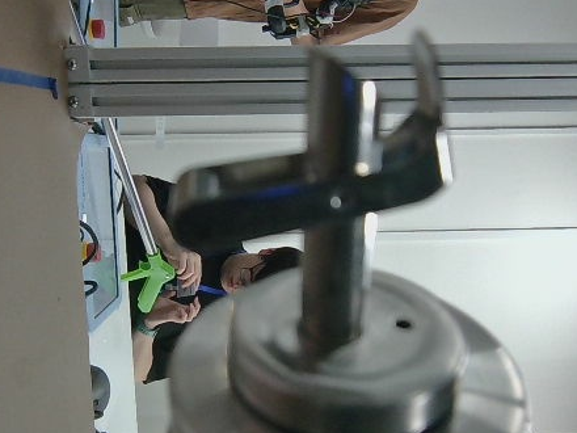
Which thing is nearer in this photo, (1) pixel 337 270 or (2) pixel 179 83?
(1) pixel 337 270

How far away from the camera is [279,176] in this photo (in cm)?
15.9

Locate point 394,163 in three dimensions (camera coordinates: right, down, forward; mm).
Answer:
(26, -13, 153)

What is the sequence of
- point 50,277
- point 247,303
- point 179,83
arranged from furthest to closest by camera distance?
point 179,83 > point 50,277 > point 247,303

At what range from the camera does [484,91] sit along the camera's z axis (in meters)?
0.576

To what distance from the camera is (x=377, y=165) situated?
0.151 m

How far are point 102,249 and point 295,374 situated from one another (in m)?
0.880

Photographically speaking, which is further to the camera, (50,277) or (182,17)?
(182,17)

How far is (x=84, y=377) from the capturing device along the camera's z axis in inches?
23.61

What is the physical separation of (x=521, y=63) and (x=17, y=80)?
436mm

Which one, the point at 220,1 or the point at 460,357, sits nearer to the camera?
the point at 460,357

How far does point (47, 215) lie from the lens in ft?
1.649

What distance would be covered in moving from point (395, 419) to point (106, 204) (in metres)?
0.939

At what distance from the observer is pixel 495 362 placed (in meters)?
0.163

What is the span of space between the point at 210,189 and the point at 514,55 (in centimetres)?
49.2

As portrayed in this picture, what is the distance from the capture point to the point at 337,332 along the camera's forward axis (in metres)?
0.155

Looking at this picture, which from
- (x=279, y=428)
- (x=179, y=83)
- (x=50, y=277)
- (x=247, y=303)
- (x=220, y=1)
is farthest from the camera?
(x=220, y=1)

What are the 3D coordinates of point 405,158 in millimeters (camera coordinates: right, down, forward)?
(29, -15, 154)

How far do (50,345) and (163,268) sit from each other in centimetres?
65.6

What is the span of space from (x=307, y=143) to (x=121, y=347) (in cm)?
113.8

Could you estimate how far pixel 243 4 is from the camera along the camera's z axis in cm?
154.9

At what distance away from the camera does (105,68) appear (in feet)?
1.776

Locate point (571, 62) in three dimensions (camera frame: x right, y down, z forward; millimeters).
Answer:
(259, -141, 576)
